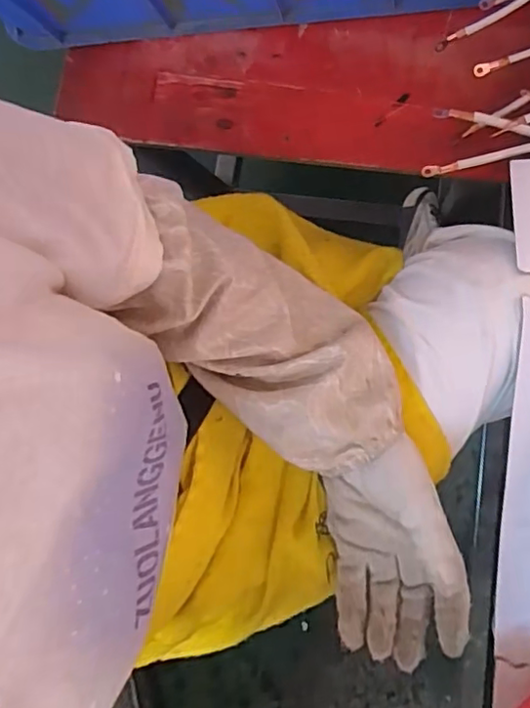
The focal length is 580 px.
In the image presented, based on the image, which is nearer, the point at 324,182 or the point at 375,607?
the point at 375,607

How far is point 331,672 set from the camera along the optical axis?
132.4 centimetres

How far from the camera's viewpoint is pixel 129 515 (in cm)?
32.6

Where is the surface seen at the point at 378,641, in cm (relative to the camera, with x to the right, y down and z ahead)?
(8.5, 18.3, 44.4)

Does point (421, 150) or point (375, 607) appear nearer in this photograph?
point (375, 607)

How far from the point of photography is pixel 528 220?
45.2 centimetres

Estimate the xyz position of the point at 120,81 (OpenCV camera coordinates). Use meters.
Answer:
(-0.149, -0.294, 0.611)

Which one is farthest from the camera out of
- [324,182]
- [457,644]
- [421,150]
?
[324,182]

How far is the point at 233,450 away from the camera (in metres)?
0.466

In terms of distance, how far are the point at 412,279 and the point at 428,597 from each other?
23.2 cm

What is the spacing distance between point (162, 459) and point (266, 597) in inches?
8.36

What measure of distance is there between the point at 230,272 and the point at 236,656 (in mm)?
1143

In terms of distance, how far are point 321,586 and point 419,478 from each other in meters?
0.139

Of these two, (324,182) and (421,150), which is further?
(324,182)

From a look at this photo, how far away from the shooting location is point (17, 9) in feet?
1.789

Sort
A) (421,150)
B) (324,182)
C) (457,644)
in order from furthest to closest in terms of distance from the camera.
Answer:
(324,182) > (421,150) > (457,644)

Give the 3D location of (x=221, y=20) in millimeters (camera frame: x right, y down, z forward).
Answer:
(-46, -351, 569)

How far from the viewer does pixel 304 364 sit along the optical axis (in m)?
0.416

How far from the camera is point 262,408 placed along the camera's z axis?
0.410 meters

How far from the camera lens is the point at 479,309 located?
1.460 ft

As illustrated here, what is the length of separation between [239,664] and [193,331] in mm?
1115

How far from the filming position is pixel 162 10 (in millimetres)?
553

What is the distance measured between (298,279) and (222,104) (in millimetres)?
251
